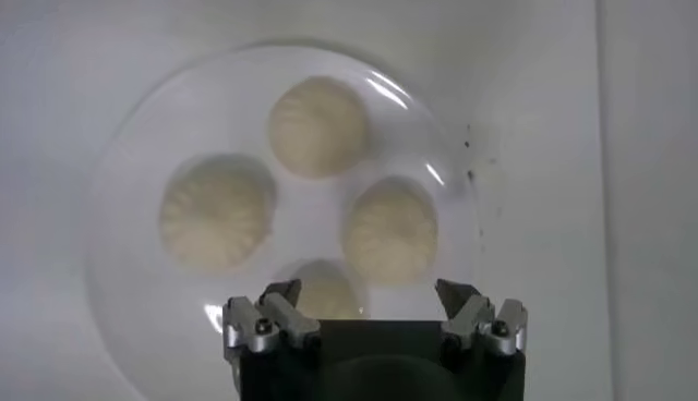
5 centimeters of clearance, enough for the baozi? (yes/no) No
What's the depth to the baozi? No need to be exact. ~30 centimeters
